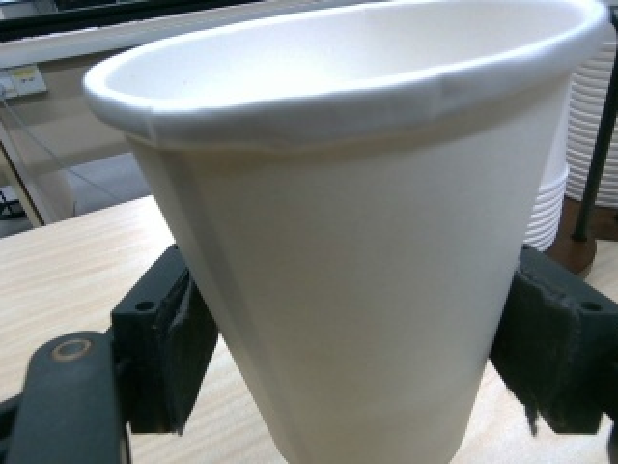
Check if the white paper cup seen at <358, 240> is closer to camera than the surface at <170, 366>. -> Yes
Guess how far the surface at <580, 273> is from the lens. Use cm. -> 22.9 centimeters
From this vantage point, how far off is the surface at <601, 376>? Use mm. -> 62 millimeters
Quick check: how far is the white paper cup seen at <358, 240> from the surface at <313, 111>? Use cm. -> 1.5 centimeters
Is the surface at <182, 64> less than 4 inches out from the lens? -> Yes
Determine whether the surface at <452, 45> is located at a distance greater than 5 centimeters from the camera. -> Yes
